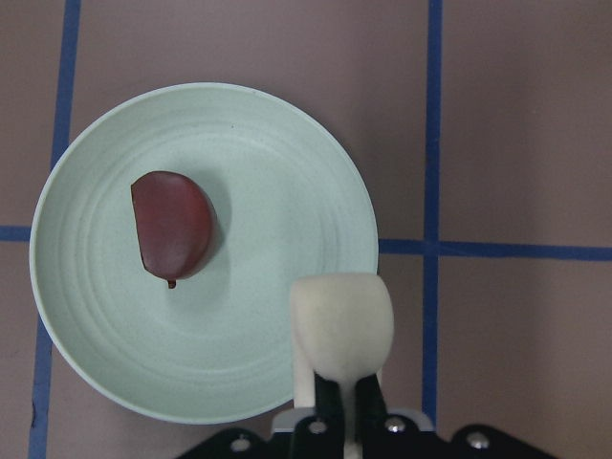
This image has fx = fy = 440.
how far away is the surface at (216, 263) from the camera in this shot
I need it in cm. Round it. 28 cm
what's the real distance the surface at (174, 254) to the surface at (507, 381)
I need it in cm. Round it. 23 cm
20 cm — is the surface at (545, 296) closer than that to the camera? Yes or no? no
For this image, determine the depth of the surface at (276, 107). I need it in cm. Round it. 27 cm
